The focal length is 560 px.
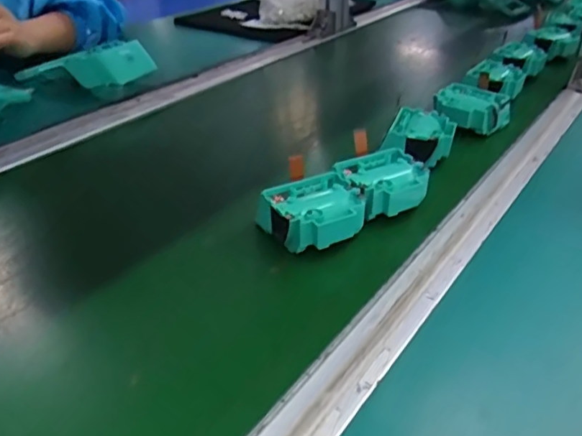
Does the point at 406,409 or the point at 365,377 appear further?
the point at 406,409

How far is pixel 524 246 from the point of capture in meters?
0.837

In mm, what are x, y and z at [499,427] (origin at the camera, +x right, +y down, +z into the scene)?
(385, 387, 1032)

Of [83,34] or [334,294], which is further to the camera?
[83,34]

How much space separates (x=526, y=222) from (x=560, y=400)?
0.402m

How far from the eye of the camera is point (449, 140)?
57.0cm

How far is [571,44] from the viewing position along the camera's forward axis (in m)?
0.890

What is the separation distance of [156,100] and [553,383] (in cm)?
82.2

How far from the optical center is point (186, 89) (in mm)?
770

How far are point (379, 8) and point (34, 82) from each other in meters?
0.736

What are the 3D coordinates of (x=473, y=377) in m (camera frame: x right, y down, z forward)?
(0.324, 0.283, 0.993)

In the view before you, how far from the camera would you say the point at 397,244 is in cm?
51.1

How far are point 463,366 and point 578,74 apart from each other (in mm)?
516

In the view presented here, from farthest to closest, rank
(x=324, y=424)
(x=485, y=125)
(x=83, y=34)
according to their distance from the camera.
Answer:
(x=83, y=34) > (x=485, y=125) > (x=324, y=424)

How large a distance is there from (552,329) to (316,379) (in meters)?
0.739

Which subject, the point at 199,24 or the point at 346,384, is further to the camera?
the point at 199,24

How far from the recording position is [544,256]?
0.852m

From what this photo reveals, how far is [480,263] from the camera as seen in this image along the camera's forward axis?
34.63 inches

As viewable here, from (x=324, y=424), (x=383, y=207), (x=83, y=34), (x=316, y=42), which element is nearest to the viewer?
(x=324, y=424)

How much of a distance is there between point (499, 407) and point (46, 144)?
34.12 inches

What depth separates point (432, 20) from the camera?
3.847 feet

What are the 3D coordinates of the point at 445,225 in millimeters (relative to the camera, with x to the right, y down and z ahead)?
(138, 6, 497)

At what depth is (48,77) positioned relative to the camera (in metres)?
0.763
